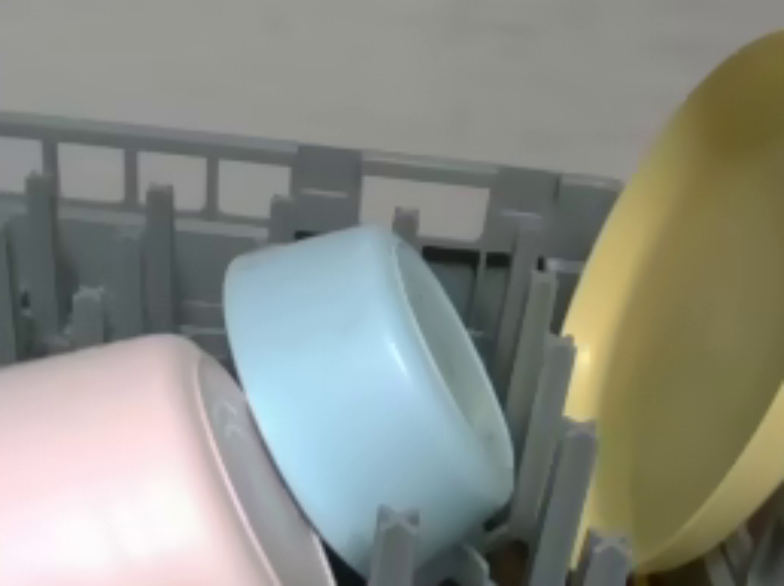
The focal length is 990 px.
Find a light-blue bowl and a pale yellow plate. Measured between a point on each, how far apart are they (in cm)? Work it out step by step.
Light-blue bowl: pixel (363, 374), depth ≈ 26.8 cm
Pale yellow plate: pixel (727, 286), depth ≈ 33.2 cm
Offset in the image plane ≈ 12.7 cm
Depth offset = 33.2 - 26.8 = 6.4 cm
Distance = √(offset in the image plane² + depth offset²) = √(12.7² + 6.4²) = 14.2 cm
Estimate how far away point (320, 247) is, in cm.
29.7
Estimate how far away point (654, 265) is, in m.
0.386
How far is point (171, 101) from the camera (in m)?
0.566
